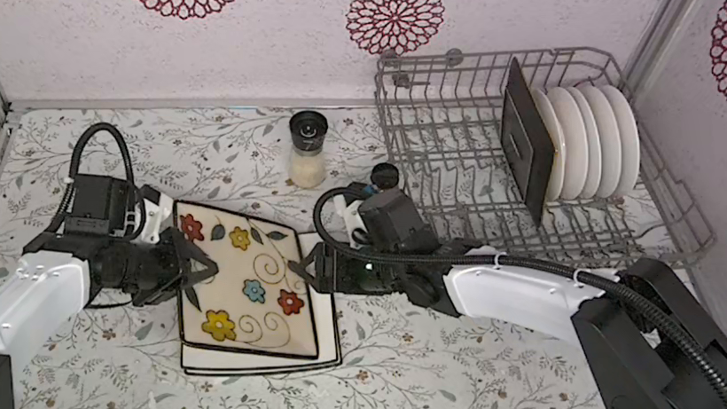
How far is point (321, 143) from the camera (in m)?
1.048
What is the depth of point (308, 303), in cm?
93.2
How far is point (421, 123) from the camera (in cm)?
120.9
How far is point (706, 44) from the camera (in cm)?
105.3
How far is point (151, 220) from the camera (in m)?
1.075
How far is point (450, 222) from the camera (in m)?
1.059
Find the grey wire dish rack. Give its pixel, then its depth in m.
(441, 108), 1.234 m
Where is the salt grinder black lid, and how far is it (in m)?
(309, 129), 1.042 m
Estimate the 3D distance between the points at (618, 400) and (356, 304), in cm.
48.6
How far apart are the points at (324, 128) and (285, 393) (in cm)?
40.0
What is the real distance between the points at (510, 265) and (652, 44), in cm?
74.0
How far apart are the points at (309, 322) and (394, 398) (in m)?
0.151
